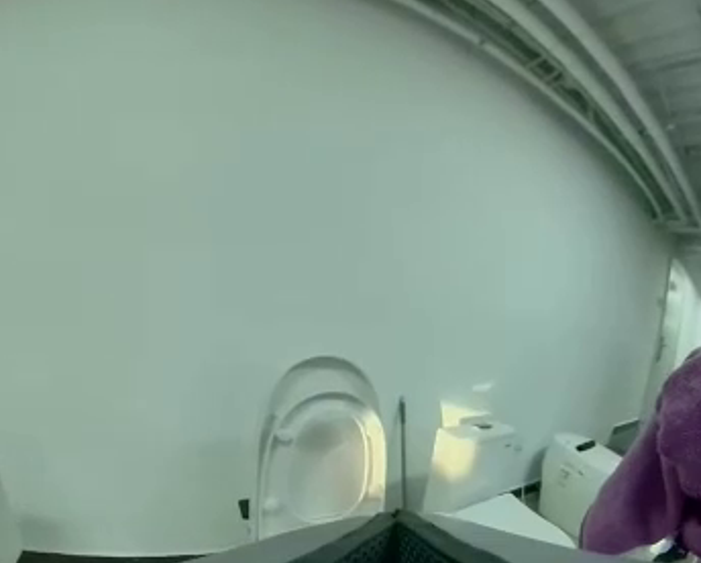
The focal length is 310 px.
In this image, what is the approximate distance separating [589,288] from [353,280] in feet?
6.095

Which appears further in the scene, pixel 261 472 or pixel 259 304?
pixel 259 304

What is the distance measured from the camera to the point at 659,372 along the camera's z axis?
8.677 feet

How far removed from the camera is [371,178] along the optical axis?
128.0 cm

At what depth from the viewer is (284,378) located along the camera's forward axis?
827 millimetres

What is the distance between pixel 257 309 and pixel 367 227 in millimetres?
533

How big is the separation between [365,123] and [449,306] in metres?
0.882

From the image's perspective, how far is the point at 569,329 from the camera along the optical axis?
5.920 feet

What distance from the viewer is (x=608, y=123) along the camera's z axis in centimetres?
172.0

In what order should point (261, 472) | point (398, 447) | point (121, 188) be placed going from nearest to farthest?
point (261, 472) < point (121, 188) < point (398, 447)

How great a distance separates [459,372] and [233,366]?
3.430 ft

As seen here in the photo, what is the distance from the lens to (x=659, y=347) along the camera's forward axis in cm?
267.3

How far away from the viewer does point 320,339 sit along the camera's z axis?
1178 mm

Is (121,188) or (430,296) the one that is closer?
(121,188)

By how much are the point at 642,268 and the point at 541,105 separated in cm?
202.7

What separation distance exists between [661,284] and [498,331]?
302.9 centimetres

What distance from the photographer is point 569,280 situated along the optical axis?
1796mm

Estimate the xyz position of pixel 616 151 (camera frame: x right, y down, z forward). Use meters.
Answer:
(1.882, -1.076, 1.810)

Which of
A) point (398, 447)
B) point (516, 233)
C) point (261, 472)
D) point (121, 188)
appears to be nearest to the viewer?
point (261, 472)

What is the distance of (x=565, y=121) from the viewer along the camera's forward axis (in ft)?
5.974

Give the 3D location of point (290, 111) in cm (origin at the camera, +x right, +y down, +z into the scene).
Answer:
(-23.3, -65.3, 116.6)

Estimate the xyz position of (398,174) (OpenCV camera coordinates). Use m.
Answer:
(0.195, -0.461, 1.326)

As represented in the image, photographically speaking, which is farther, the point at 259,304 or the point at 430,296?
the point at 430,296
